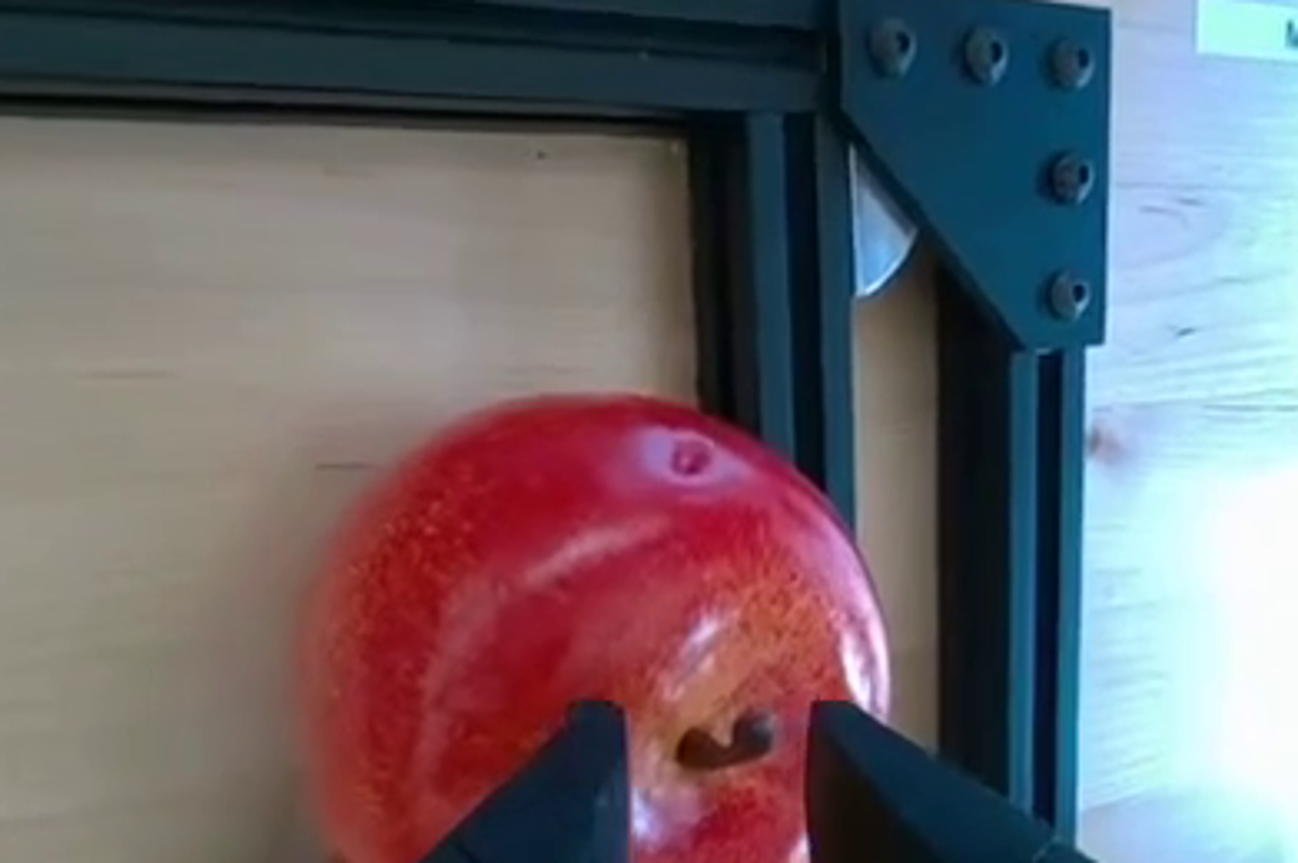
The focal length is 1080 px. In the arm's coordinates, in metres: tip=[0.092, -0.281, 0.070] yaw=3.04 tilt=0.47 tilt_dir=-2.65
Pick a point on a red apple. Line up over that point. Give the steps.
Red apple: at (592, 675)
Going straight down, the gripper lands at: (642, 729)
Error right in the image ≈ -0.005 m
Error up in the image ≈ 0.006 m
Image right, in the arm's axes = (cos(yaw), sin(yaw)) = (cos(3.04), sin(3.04)) = (-0.995, 0.101)
Image up, in the arm's axes = (-sin(yaw), cos(yaw)) = (-0.101, -0.995)
Move = error right × image right + error up × image up = -0.005 × (-0.995, 0.101) + 0.006 × (-0.101, -0.995) = (0.004, -0.006) m
Target = tip + move = (0.092, -0.281) + (0.004, -0.006) = (0.096, -0.287) m
Distance to move = √(0.004² + (-0.006)²) = 0.007 m
Lined up to begin with (within 0.02 m)? 0.007 < 0.02, so yes
